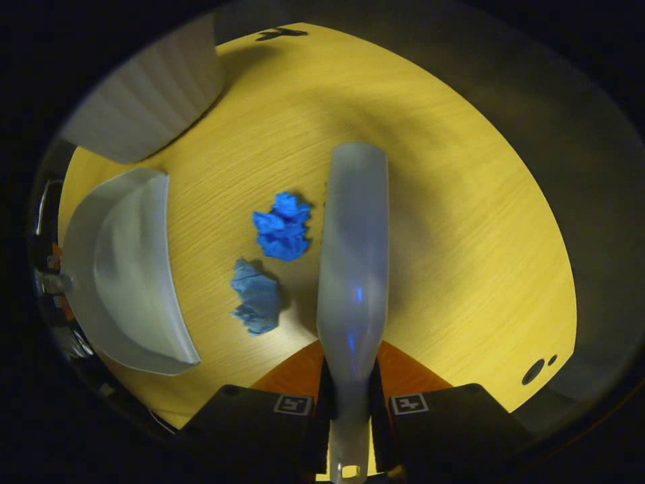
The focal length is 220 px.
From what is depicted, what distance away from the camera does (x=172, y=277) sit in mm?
156

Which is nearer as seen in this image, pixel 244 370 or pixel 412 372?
pixel 412 372

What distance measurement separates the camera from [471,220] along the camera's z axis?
143 millimetres

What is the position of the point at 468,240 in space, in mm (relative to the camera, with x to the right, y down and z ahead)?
(115, -2, 142)

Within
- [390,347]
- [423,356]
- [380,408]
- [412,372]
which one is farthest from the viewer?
[423,356]

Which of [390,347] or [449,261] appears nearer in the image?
[390,347]

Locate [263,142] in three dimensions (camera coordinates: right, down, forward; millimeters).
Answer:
(-53, -96, 162)

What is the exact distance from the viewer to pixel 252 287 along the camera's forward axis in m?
0.137

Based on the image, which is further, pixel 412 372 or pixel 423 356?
pixel 423 356

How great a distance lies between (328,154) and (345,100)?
0.077 m

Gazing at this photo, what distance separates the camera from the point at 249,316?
0.133 meters

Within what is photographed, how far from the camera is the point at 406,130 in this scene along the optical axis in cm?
15.4

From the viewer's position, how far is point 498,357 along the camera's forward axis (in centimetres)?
12.9

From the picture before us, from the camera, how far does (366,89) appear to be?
0.530 feet

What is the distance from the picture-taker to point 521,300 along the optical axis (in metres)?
0.131

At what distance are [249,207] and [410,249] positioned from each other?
0.126m

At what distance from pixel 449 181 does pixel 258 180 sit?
0.505ft

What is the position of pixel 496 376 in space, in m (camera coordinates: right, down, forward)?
(0.181, 0.166, 0.126)

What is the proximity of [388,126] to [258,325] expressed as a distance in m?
0.206

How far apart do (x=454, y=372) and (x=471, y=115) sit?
0.299 metres

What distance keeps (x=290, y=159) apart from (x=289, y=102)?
81mm

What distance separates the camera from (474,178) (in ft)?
0.477

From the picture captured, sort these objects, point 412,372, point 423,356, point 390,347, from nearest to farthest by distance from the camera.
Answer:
point 412,372 < point 390,347 < point 423,356
